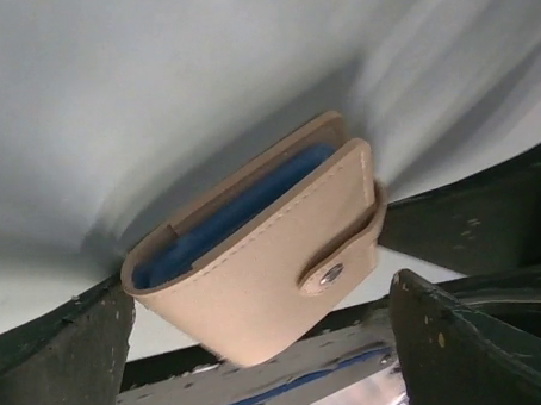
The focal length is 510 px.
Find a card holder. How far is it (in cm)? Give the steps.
Pixel: (260, 255)
Edge pixels: (173, 323), (372, 176)
Size in the image = √((372 - 173)² + (323 - 176)²) = 247 px
True size ≈ 7.3 cm
Distance = focal length × true size / size in the image = 510 × 7.3 / 247 = 15.1 cm
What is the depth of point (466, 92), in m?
0.19
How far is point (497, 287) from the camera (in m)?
0.16
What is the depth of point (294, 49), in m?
0.12
